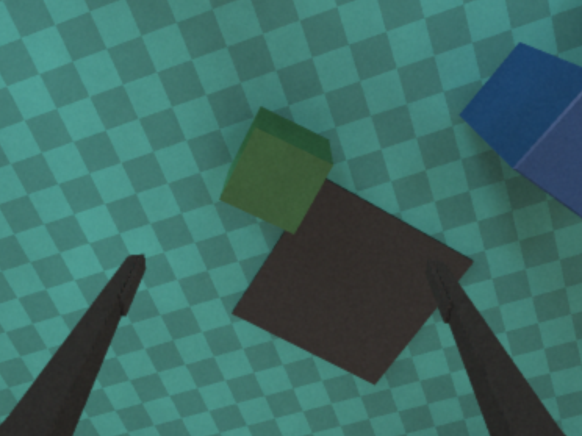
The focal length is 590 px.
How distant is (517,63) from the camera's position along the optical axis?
0.248m

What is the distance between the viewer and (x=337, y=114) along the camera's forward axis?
0.894 feet

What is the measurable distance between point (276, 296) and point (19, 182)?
0.460ft

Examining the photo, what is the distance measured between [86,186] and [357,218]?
13.4 centimetres

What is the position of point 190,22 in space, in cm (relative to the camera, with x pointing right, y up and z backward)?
(-4.4, 8.6, -25.6)

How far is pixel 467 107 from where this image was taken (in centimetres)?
26.8

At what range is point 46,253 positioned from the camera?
0.999ft

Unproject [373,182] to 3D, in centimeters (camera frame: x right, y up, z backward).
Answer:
(4.0, 1.7, -28.6)

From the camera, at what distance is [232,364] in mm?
332

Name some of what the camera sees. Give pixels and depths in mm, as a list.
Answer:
- block (277,171): 246 mm
- tile (348,283): 307 mm

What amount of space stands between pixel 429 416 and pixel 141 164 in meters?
0.214

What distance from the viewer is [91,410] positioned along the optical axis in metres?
0.347

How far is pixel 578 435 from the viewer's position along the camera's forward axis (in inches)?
13.78

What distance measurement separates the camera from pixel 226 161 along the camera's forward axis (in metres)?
0.283
